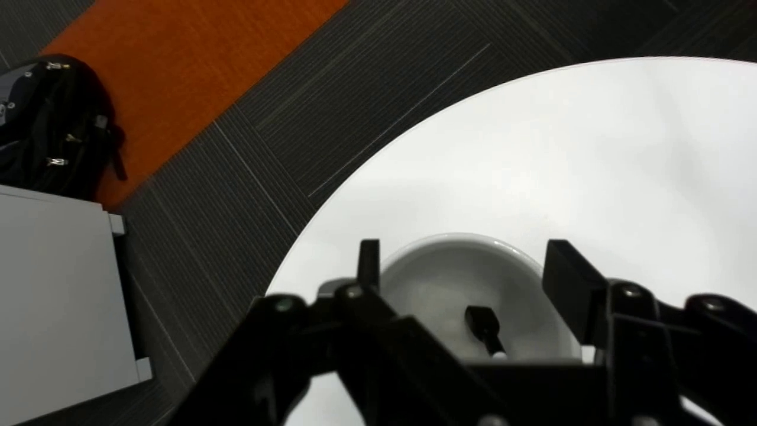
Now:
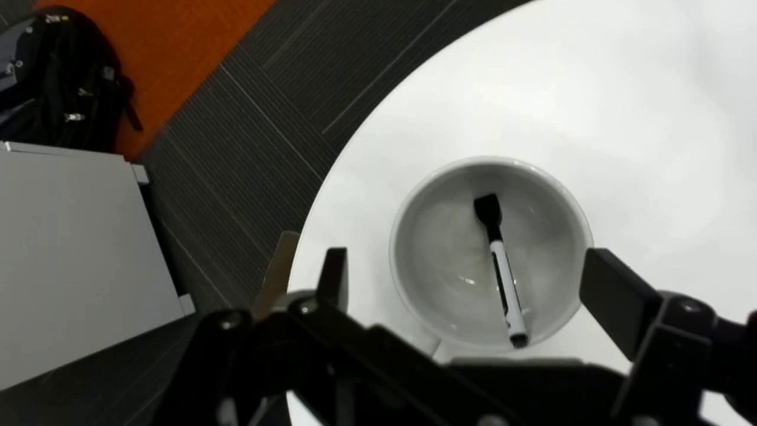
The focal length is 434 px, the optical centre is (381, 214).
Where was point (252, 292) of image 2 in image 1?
hidden
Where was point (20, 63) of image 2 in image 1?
[12, 104]
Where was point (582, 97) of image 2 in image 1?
[570, 178]
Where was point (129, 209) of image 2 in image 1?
[97, 259]
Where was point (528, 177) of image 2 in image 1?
[510, 260]
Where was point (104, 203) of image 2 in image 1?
[72, 252]
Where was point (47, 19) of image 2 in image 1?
[48, 65]
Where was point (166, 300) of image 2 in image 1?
[122, 361]
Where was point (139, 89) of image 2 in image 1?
[129, 139]
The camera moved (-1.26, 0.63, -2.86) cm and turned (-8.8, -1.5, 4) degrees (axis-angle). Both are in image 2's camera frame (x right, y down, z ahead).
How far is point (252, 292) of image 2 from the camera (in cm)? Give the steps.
In image 1: hidden, so can't triangulate
Depth: about 113.3 cm
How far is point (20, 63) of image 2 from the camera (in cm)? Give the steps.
In image 1: (12, 104)
Lens distortion: small
With the camera's turn undone = (12, 104) rotated by (8.8, 1.5, -4) degrees = (5, 60)
Disparity in x = 5 - 20 = -15 px
Pixels from centre = 5 - 381 = -376 px
Depth = (focal length * move right - pixels from centre * move ahead) / disparity = (434 * (-1.26) - (-376) * (-2.86)) / (-15) = (-546.84 - 1075.36) / (-15) = -1622.2 / (-15) = 108.1 cm
